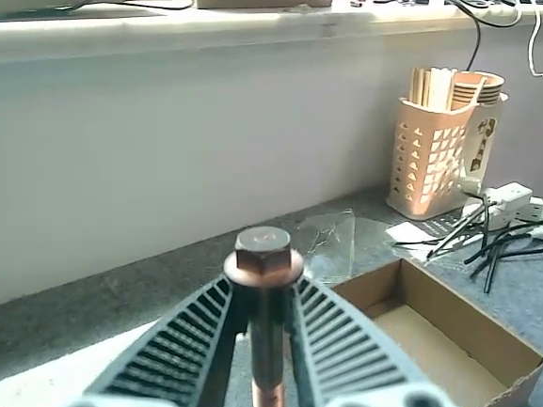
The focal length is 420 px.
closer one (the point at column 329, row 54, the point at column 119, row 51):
The point at column 119, row 51.
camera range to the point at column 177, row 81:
46.0 cm.
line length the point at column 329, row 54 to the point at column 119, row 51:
27.1 cm.
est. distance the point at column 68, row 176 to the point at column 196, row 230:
16.8 cm.
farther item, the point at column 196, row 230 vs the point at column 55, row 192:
The point at column 196, row 230.
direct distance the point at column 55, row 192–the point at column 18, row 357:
16.1 cm.
